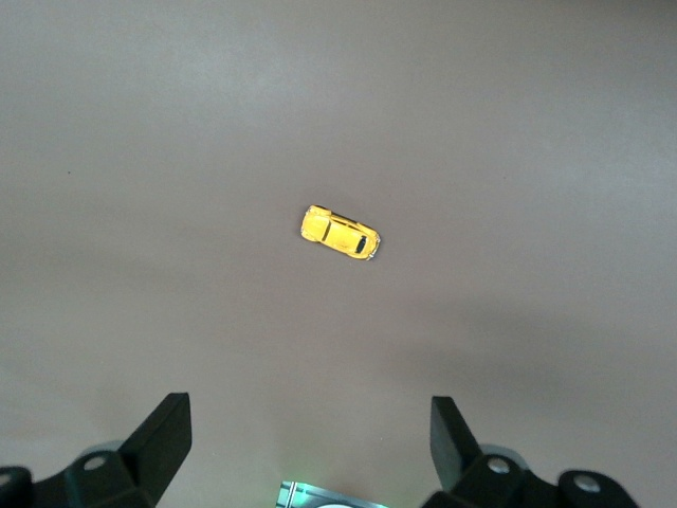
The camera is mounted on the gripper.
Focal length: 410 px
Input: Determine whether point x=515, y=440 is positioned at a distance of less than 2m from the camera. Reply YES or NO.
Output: YES.
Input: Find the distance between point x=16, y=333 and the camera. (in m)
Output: Roughly 0.657m.
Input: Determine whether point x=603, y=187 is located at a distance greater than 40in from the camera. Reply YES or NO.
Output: NO.
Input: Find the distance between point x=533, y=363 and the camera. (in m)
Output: It's 0.602m away.
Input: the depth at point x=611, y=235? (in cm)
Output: The camera is 55.5cm from point x=611, y=235.
